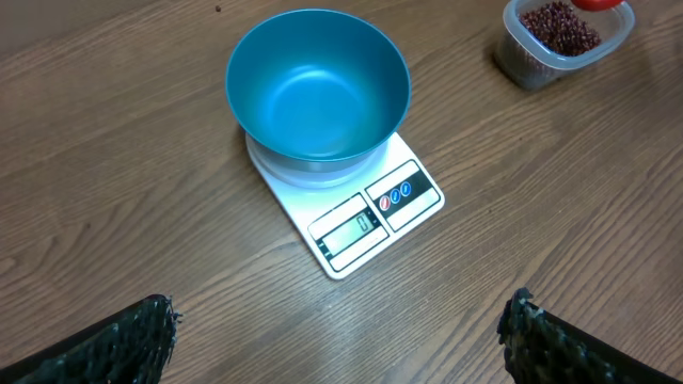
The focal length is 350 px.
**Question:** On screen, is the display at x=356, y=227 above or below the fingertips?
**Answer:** Above.

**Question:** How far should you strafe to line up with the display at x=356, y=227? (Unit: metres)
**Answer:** Right: 0.014m.

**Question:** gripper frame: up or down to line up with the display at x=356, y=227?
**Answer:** Down.

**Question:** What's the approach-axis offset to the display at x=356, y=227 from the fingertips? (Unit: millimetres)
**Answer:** 230mm.

